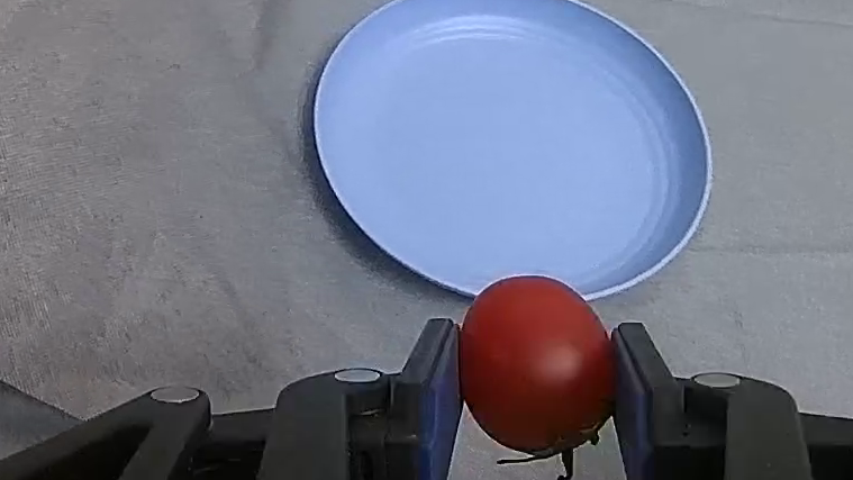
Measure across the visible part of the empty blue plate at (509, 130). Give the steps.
Actual size ≈ 19.9 cm
Opposite edges: (313, 135), (709, 146)
Apparent size = √((709 − 313)² + (146 − 135)²) = 396 px
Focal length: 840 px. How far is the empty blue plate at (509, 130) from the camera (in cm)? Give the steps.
Distance from the camera = focal length × actual size / apparent size = 840 × 19.9 / 396 = 42.2 cm
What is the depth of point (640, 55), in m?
0.460
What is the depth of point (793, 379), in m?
0.384
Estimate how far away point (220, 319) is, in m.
0.284
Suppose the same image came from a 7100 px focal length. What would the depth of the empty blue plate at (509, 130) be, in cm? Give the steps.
Distance from the camera = focal length × actual size / apparent size = 7100 × 19.9 / 396 = 356.8 cm
